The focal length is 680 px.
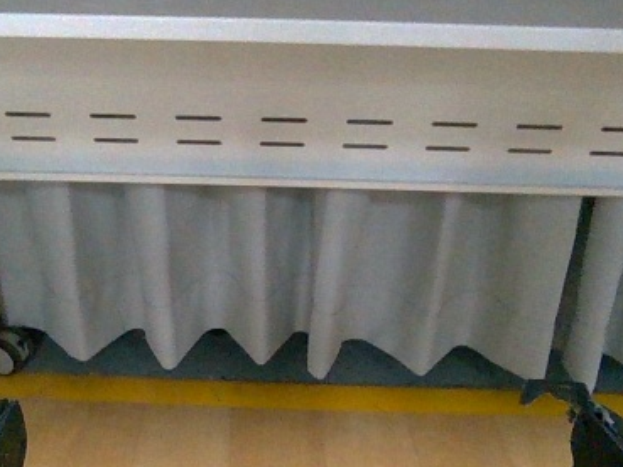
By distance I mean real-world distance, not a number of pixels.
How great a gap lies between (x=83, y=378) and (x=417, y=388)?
442 mm

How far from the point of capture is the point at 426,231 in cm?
87.7

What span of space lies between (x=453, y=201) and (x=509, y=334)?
202mm

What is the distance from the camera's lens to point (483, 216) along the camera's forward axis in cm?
87.1

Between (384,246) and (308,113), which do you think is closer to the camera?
(308,113)

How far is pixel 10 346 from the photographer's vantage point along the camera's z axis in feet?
2.744

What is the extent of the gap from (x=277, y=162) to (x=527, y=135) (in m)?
0.267

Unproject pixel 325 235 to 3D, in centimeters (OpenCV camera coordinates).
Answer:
(1.5, 0.2, 82.4)

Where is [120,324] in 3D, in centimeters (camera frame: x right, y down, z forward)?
(-26.2, 12.5, 89.8)

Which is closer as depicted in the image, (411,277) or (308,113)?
(308,113)

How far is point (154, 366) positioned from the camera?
885mm

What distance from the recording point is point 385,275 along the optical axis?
912 millimetres

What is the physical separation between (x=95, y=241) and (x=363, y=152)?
357 mm

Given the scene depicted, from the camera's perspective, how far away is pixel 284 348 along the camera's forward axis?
941mm

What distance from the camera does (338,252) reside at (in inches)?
32.73

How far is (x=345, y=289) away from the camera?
2.844 feet

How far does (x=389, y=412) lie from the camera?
871 mm

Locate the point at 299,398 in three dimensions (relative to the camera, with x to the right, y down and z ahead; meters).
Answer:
(-0.016, 0.215, 0.873)

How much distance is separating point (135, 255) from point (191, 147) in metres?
0.196

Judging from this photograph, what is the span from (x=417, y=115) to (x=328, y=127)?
0.309 ft
